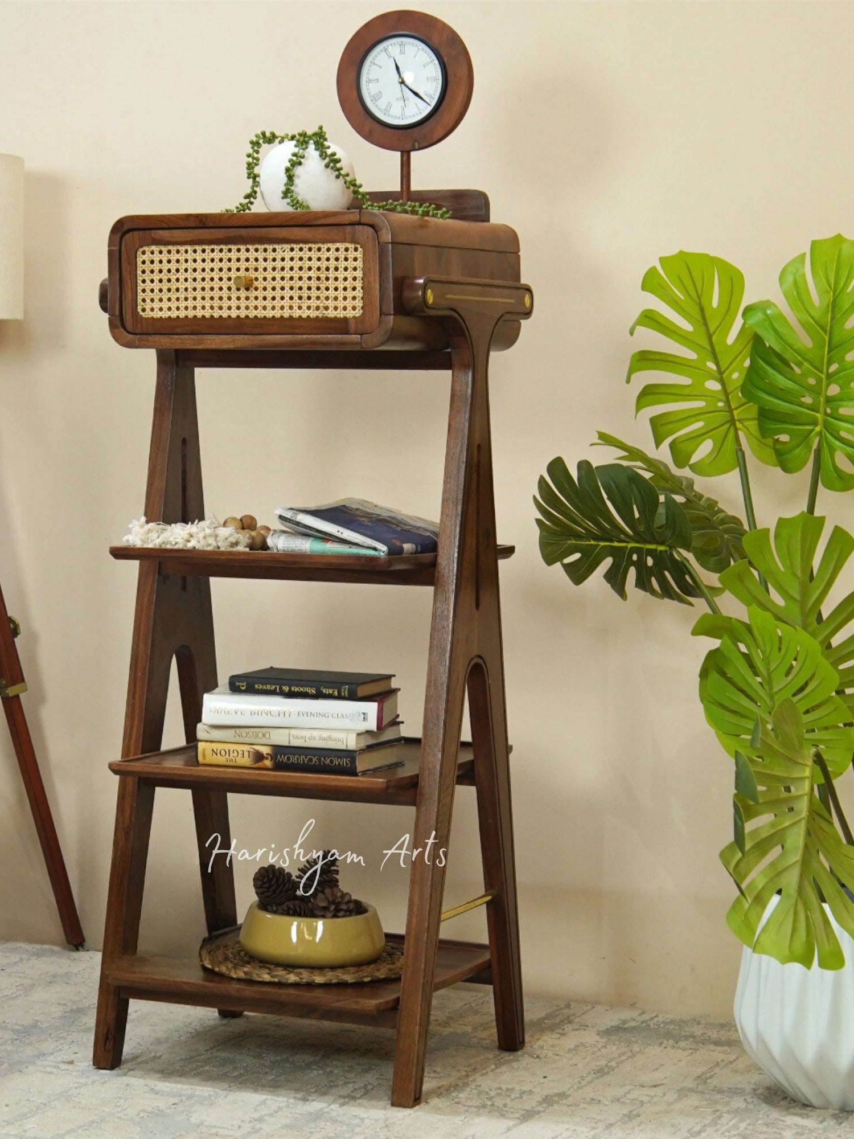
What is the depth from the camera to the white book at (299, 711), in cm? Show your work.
Edge pixels: (202, 708), (398, 710)
Actual span across the view ~ 30.1 cm
Span in pixels = sqrt((398 - 202)**2 + (710 - 708)**2) = 196 px
Focal length ~ 3140 px
Distance from the camera = focal length * actual span / span in pixels = 3140 * 30.1 / 196 = 482.2 cm
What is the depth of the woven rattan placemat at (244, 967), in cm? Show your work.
Edge pixels: (199, 952), (402, 968)
Actual span across the view ~ 32.2 cm
Span in pixels = sqrt((402 - 199)**2 + (968 - 952)**2) = 204 px
Distance from the camera = focal length * actual span / span in pixels = 3140 * 32.2 / 204 = 495.6 cm
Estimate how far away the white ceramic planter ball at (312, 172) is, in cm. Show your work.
Edge pixels: (259, 176), (354, 176)
Actual span across the view ~ 14.6 cm
Span in pixels = 354 - 259 = 95 px
Distance from the camera = focal length * actual span / span in pixels = 3140 * 14.6 / 95 = 482.6 cm
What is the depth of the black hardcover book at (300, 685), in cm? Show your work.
Edge pixels: (228, 678), (391, 688)
Actual span across the view ~ 25.5 cm
Span in pixels = sqrt((391 - 228)**2 + (688 - 678)**2) = 163 px
Distance from the camera = focal length * actual span / span in pixels = 3140 * 25.5 / 163 = 491.2 cm
